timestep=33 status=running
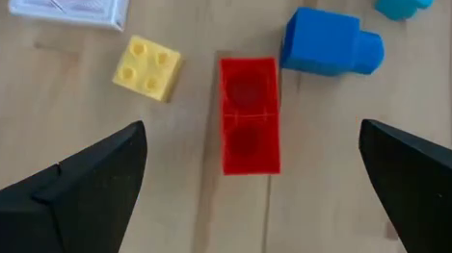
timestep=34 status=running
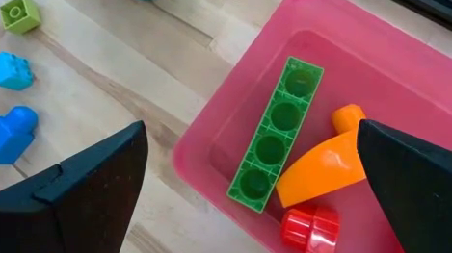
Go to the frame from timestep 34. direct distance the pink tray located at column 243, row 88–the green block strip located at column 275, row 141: 0.071 metres
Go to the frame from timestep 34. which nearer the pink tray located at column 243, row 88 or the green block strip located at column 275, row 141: the green block strip
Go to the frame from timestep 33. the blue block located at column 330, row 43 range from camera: 0.183 metres
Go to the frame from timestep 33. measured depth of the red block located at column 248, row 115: 0.170 metres
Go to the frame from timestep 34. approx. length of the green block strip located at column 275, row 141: 0.126 metres
